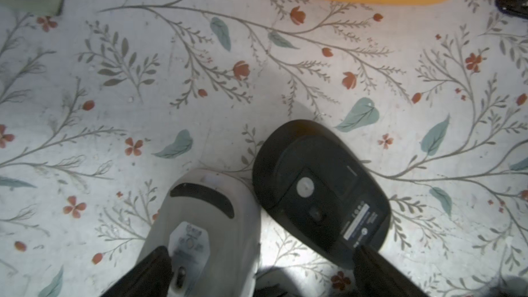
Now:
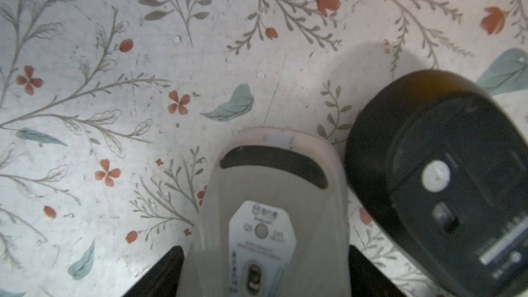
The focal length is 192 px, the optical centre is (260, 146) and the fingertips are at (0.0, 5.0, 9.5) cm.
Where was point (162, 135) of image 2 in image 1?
[121, 173]
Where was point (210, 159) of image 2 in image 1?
[161, 188]
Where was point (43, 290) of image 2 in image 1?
out of view
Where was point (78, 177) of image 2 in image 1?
[47, 213]
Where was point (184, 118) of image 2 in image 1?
[139, 158]
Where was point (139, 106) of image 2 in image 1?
[100, 151]
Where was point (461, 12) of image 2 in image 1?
[329, 75]
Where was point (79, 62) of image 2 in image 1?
[47, 120]
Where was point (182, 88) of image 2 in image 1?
[136, 135]
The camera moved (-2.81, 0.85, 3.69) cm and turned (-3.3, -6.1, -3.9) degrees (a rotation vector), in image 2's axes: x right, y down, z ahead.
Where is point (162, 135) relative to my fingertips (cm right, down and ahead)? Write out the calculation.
In image 1: (121, 173)
Lens distortion: small, but non-square pixels can throw off triangulation
Depth: about 10.2 cm
Right of the camera = (x - centre x) * depth / focal length = (162 - 260) * 10.2 / 192 = -5.2 cm
Down from the camera = (y - centre y) * depth / focal length = (135 - 146) * 10.2 / 192 = -0.6 cm
From the fingertips = (right, down, depth) - fingertips = (-5.2, -0.6, 10.2) - (0.0, 5.0, 9.5) = (-5.2, -5.6, 0.7) cm
Would closing now pinch that exact spot? no
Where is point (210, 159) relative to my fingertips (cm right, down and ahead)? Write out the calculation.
In image 1: (161, 188)
Lens distortion: small
Without the rotation = (161, 188) rotated by (3.3, 6.1, 3.9) degrees = (184, 169)
Shift in x = 184 - 210 = -26 px
Pixels from centre = 184 - 260 = -76 px
Depth = (focal length * move right - pixels from centre * move ahead) / shift = (192 * (-2.81) - (-76) * 3.69) / (-26) = (-539.52 - (-280.44)) / (-26) = -259.08 / (-26) = 10.0 cm
Right of the camera = (x - centre x) * depth / focal length = (210 - 260) * 10.0 / 192 = -2.6 cm
Down from the camera = (y - centre y) * depth / focal length = (159 - 146) * 10.0 / 192 = 0.7 cm
From the fingertips = (right, down, depth) - fingertips = (-2.6, 0.7, 10.0) - (0.0, 5.0, 9.5) = (-2.6, -4.3, 0.5) cm
Would closing now pinch that exact spot? no
